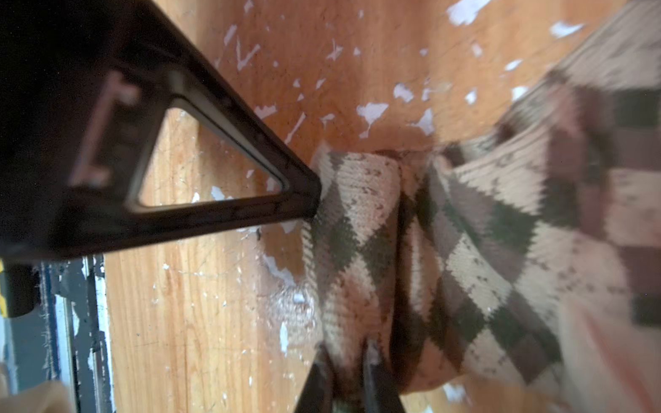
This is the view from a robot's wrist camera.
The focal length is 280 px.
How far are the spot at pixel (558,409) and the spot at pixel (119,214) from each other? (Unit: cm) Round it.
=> 16
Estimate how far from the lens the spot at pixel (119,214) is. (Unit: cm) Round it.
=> 7
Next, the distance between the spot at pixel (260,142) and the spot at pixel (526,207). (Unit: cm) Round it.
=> 9
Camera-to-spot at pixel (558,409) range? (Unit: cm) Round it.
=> 11
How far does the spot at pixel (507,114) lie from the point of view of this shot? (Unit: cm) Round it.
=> 10
